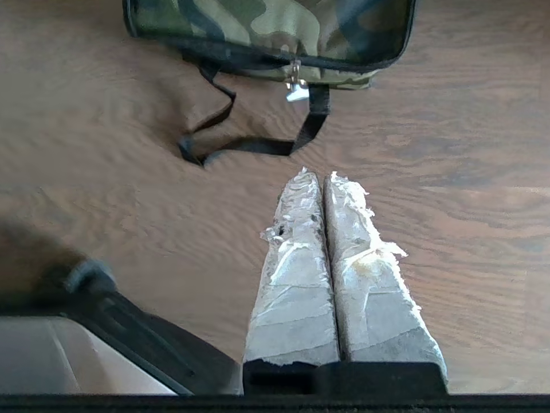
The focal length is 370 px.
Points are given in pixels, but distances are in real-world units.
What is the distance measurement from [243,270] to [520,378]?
1.573 feet

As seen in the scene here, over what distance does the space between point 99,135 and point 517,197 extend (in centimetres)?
65.2

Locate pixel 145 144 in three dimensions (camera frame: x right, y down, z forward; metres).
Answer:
(-0.201, -0.097, 0.582)

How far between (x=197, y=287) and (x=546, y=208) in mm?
558

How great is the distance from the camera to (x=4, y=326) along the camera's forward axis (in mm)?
350

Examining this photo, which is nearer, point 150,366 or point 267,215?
point 150,366

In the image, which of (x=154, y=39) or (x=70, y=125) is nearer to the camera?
(x=154, y=39)

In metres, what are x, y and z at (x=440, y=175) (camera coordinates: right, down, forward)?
(0.252, -0.047, 0.549)

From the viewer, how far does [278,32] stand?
38.7 centimetres

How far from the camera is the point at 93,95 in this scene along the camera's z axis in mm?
581

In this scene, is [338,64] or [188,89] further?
[188,89]

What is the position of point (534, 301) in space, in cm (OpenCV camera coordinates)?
(40.8, 14.9, 55.8)

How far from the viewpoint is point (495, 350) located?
57.0cm

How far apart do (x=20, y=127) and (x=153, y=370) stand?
467mm

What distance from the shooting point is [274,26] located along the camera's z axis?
386 millimetres

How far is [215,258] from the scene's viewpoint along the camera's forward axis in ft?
1.940

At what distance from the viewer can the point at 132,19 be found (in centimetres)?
39.7

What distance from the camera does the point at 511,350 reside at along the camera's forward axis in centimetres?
56.9

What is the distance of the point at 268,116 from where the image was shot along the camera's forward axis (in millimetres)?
561

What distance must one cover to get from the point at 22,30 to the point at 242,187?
0.417 metres

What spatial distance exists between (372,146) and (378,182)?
0.180ft
